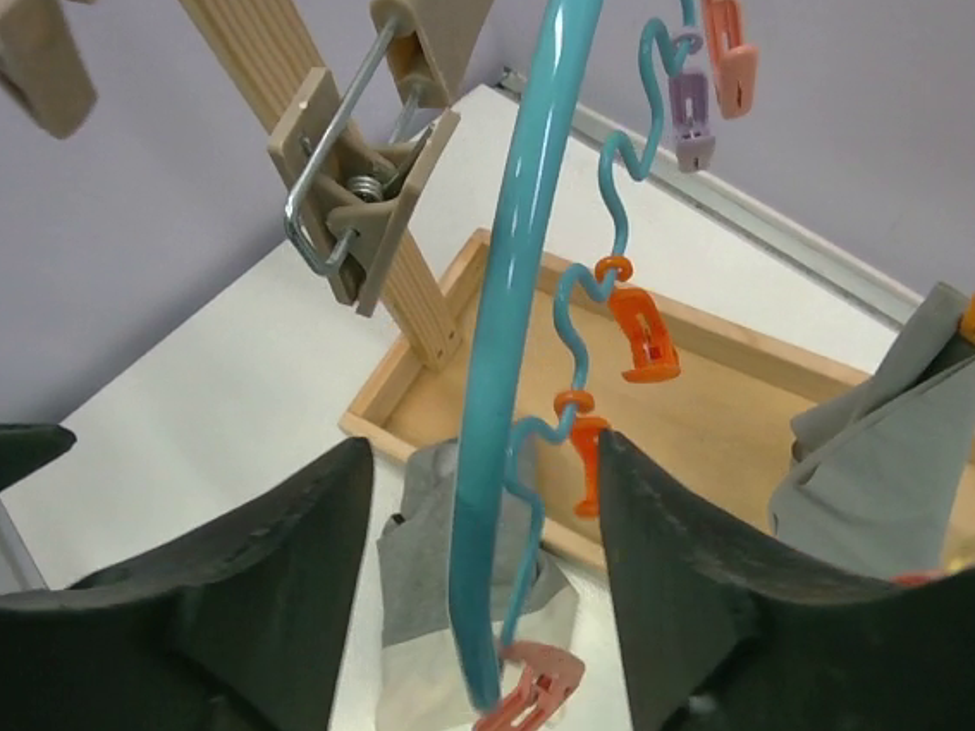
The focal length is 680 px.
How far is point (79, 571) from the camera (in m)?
0.610
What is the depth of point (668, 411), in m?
0.593
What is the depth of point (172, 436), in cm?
66.3
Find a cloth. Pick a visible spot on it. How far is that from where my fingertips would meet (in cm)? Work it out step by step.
Where the fingertips would meet: at (483, 449), depth ≈ 14.9 cm
Cloth: at (865, 501), depth ≈ 33.1 cm
Forward = object depth - fingertip depth = 33.1 - 14.9 = 18.2 cm
Right of the fingertips ≈ 18.1 cm
Down from the fingertips ≈ 5.0 cm
Total distance = √(forward² + right² + down²) = √(18.2² + 18.1² + 5.0²) = 26.2 cm
